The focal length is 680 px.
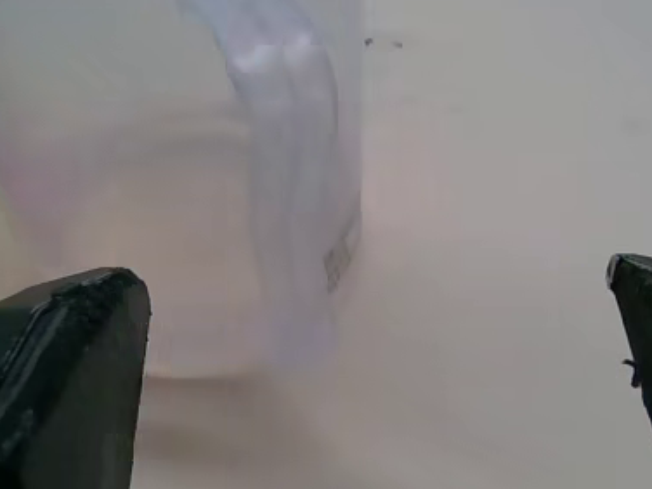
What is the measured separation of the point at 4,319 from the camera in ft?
0.23

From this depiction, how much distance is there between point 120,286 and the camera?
87 millimetres

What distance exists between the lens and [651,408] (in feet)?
0.28

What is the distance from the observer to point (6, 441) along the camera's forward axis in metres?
0.06

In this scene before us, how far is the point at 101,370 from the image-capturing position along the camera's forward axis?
0.245 ft

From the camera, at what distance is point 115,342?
3.21 inches

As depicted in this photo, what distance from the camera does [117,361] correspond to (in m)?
0.08

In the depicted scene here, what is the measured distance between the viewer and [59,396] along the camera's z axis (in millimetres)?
63

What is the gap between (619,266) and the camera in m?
0.10
